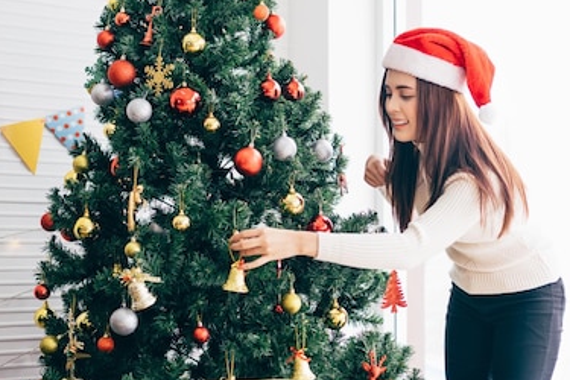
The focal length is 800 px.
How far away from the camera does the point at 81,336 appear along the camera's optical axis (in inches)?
75.7

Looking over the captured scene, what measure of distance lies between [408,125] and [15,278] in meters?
1.62

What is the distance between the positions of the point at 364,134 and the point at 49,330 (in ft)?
5.57

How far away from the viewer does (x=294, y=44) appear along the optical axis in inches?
137

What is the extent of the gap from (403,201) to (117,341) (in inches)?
34.0

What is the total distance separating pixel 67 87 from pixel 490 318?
182 centimetres

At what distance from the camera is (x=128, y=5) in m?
1.98

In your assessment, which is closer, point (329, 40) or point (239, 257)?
point (239, 257)

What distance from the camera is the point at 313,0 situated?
3.36 m

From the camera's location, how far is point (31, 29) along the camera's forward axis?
301 centimetres

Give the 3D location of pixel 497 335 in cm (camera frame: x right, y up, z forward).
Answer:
(56, -38, 210)

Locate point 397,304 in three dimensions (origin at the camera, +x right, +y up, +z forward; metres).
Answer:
(0.31, -0.31, 2.18)

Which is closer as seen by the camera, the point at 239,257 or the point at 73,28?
the point at 239,257

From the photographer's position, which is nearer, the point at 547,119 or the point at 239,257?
the point at 239,257

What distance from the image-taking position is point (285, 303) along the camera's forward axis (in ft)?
6.06

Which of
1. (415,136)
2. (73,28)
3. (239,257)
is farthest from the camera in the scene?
(73,28)

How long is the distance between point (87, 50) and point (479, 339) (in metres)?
1.85

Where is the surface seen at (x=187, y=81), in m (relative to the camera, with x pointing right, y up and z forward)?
(-0.23, 0.26, 1.89)

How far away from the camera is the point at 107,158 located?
1.98 metres

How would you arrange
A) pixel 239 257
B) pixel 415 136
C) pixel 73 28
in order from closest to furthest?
pixel 239 257, pixel 415 136, pixel 73 28

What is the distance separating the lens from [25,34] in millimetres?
2998

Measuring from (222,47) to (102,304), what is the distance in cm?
68

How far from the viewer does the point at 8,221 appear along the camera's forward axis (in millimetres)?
2953
